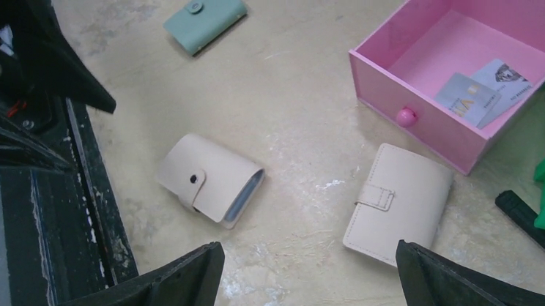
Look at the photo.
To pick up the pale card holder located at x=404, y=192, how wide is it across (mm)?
75
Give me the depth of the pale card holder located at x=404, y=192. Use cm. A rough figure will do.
29
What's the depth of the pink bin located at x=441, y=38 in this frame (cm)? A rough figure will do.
37
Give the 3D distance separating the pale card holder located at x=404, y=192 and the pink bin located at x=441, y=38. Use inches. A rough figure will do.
8
